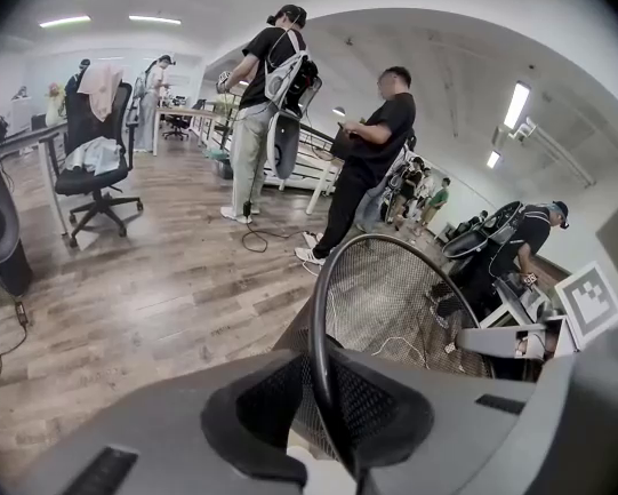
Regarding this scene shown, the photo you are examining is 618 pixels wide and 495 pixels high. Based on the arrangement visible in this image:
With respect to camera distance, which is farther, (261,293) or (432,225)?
(432,225)

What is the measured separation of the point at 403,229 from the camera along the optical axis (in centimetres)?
394.7

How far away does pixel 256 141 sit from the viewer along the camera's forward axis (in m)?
1.176

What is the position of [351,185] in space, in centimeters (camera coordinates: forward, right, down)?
(113.7, 28.7, -42.7)

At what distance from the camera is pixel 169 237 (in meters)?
1.086

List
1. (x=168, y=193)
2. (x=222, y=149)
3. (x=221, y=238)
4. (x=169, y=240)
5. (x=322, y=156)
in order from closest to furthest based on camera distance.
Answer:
(x=169, y=240), (x=221, y=238), (x=168, y=193), (x=322, y=156), (x=222, y=149)

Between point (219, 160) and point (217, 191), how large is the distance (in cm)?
66.0

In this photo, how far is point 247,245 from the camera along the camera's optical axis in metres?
1.352

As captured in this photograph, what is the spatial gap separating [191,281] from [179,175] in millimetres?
1801

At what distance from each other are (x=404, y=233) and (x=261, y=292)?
367.8 cm

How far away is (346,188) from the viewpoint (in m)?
1.158

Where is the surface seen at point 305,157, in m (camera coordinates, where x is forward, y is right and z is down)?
(2.777, -0.062, -1.539)

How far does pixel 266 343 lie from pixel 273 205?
5.515ft

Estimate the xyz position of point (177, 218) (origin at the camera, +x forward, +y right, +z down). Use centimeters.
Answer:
(126.8, -111.6, -26.2)

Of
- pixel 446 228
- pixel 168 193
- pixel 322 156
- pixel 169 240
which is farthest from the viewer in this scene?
pixel 446 228

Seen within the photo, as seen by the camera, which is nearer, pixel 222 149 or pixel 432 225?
pixel 222 149

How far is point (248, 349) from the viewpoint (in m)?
0.744

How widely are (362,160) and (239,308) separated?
3.856ft

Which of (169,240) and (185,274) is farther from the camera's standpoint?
(169,240)

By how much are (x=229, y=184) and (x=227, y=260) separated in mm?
1442

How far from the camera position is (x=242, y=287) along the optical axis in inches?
40.30

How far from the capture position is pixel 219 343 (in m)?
0.711

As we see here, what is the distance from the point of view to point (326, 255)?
1.455 m
